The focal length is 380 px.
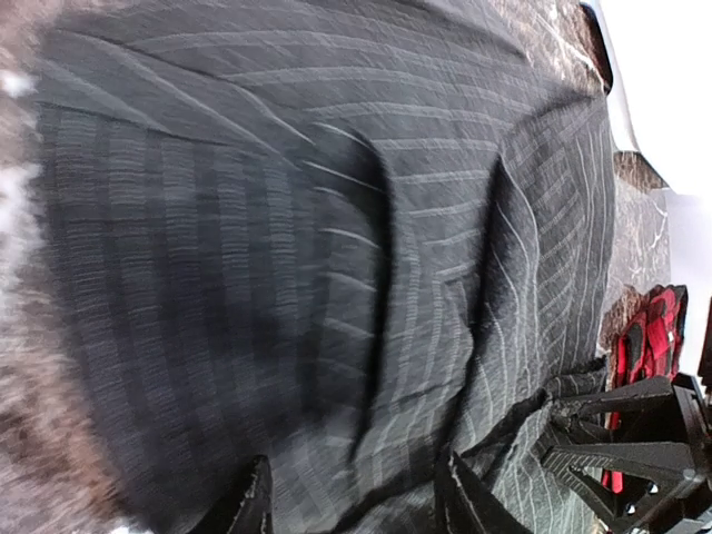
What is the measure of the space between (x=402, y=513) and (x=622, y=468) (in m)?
0.11

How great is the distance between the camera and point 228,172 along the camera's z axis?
10.2cm

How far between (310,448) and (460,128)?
0.458 feet

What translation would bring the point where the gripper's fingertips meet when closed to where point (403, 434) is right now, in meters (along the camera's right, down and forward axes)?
(0.019, 0.007, 0.039)

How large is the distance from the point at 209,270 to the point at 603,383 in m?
0.24

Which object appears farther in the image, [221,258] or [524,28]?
[524,28]

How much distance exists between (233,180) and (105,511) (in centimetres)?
10.3

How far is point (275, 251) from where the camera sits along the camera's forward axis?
0.359 ft

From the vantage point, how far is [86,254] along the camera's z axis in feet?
0.27

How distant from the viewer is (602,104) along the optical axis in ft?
0.90

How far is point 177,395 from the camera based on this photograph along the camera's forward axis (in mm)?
93

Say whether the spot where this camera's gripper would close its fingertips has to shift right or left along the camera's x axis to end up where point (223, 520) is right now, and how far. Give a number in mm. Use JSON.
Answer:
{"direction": "left", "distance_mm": 26}

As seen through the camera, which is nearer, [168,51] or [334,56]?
[168,51]

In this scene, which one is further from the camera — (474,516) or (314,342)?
(314,342)

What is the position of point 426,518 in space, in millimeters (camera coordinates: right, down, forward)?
(32, 100, 128)

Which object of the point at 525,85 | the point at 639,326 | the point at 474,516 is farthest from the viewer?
the point at 639,326

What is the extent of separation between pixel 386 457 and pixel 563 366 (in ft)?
0.44

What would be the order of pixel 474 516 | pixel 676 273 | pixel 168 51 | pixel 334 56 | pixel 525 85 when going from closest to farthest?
pixel 474 516
pixel 168 51
pixel 334 56
pixel 525 85
pixel 676 273

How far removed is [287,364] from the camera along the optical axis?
0.11 m

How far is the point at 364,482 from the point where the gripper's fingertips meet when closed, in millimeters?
40

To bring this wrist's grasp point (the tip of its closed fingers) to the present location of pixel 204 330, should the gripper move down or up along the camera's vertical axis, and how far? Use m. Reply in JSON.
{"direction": "up", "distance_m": 0.037}

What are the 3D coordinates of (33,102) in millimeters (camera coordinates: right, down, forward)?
(-82, -43, 70)

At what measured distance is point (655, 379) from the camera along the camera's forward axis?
0.554 feet

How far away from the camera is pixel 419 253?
0.439 feet

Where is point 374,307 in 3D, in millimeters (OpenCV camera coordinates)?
(9, 13, 128)

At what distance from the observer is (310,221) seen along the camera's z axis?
116 millimetres
